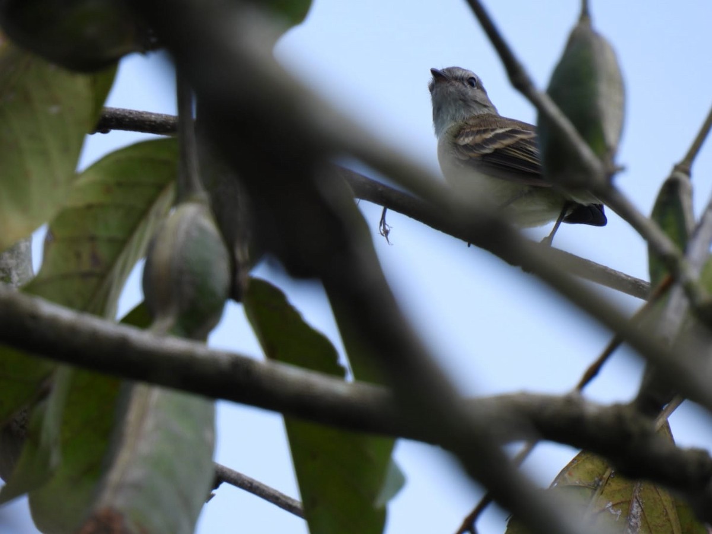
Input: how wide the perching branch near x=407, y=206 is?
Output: 0.009 m
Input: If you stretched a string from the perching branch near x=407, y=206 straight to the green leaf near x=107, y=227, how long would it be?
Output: 0.200 m
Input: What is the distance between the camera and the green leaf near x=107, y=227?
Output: 0.501 m
